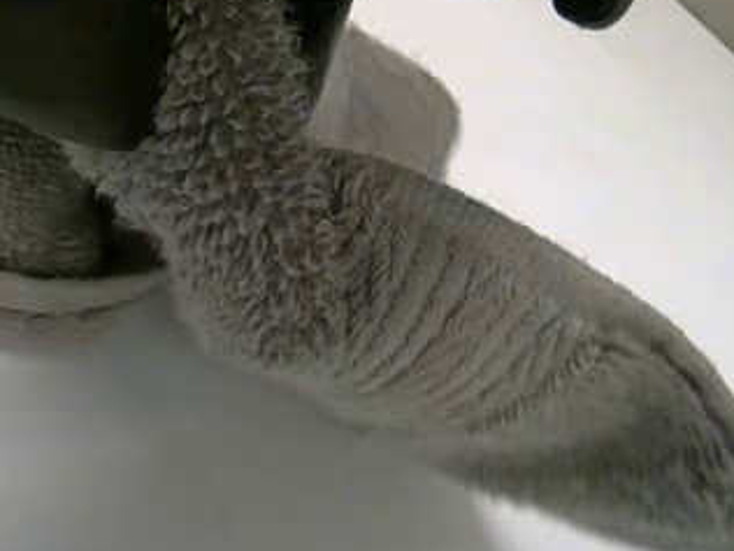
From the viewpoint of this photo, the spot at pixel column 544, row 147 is 19 in away.
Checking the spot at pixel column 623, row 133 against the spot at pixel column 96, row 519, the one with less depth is the spot at pixel column 96, row 519.
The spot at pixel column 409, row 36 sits 19 in from the camera.
